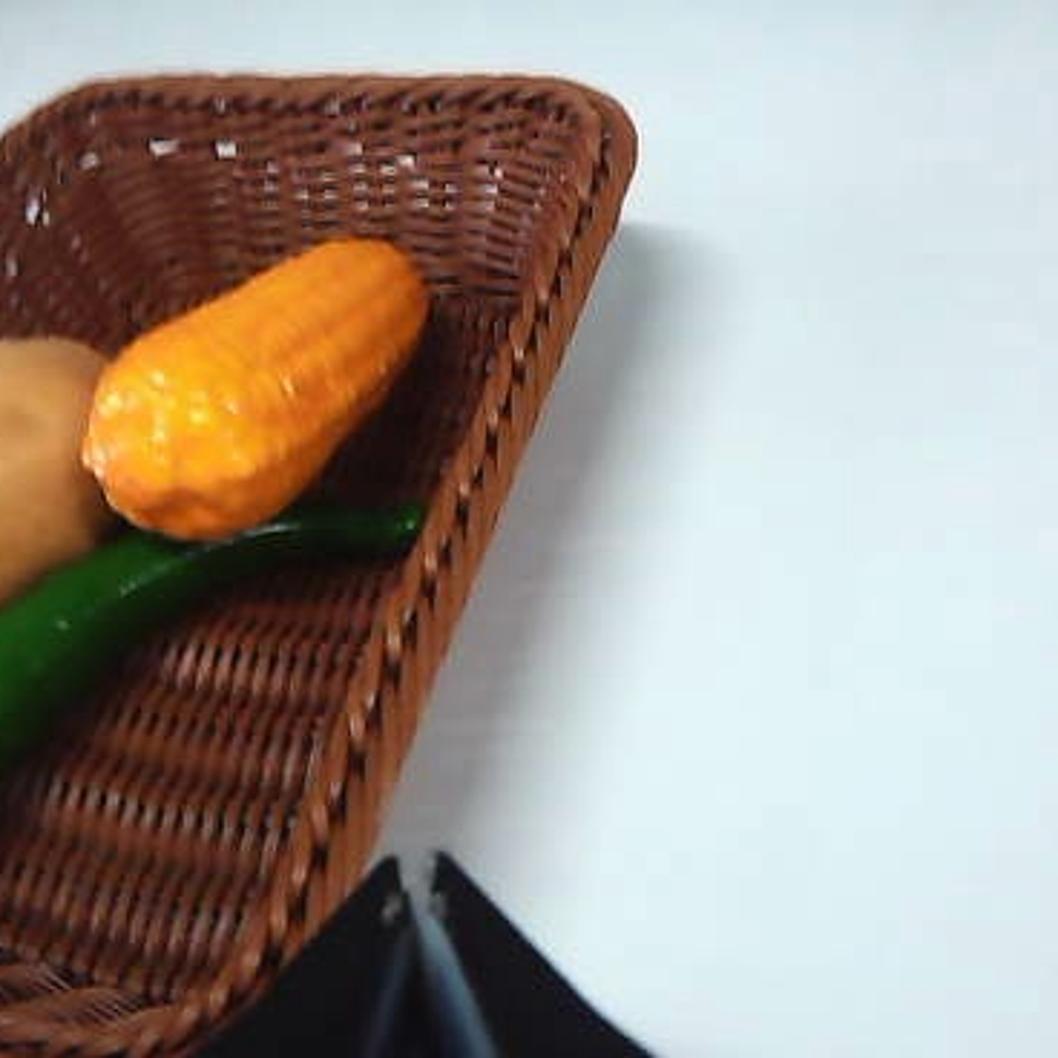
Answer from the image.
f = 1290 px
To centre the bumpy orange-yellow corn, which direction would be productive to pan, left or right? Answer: left
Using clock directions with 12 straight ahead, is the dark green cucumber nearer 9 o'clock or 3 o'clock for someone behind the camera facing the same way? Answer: 9 o'clock
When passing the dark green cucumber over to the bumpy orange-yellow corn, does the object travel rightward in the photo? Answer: yes
